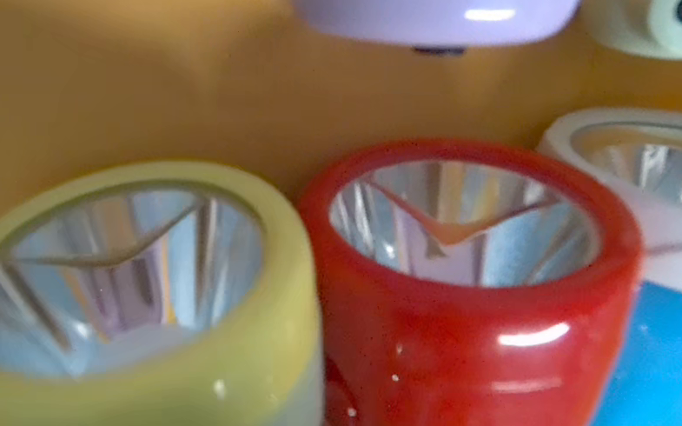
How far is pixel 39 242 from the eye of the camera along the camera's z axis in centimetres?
7.0

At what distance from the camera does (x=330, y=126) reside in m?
0.101

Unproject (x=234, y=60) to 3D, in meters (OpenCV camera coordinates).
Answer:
(-0.017, -0.022, 0.089)

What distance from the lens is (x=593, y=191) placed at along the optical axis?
3.59 inches

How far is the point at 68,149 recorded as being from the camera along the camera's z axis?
3.23 inches

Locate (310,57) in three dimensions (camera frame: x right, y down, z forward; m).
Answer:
(-0.006, -0.023, 0.095)

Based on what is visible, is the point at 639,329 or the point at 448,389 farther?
the point at 639,329

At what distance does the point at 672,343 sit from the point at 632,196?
0.90 inches

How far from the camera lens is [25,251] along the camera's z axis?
2.72 inches

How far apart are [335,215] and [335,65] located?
25 mm

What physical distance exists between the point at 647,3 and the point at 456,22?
0.043 meters

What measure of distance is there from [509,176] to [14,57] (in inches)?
2.92

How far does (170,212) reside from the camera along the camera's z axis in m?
0.075

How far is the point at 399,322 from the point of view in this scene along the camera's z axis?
0.242 ft

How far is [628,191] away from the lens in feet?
0.314

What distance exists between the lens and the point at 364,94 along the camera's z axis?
4.02 inches

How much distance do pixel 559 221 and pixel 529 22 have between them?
32 millimetres

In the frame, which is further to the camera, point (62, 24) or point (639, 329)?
point (639, 329)

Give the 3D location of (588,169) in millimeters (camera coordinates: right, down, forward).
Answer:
(38, -7, 102)
